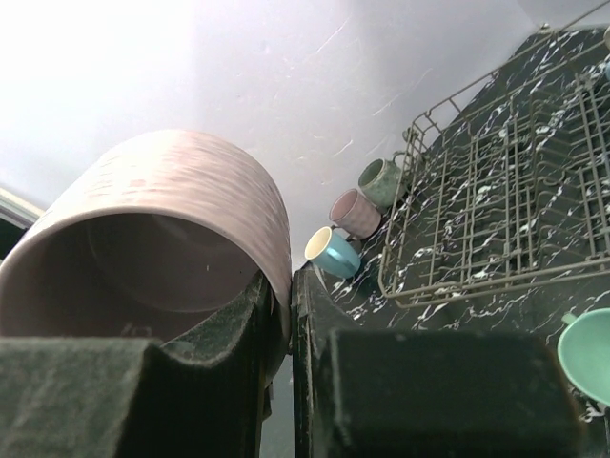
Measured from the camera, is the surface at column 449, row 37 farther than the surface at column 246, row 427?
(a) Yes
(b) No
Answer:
a
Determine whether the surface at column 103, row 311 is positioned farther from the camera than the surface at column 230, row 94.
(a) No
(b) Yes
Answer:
a
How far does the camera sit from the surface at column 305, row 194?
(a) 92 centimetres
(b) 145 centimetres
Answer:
a
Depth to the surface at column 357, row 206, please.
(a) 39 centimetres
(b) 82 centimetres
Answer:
b
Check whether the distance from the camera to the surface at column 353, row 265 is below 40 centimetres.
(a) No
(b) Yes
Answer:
a
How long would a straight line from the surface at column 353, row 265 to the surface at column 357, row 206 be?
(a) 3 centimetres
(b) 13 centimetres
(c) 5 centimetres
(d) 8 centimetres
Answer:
b
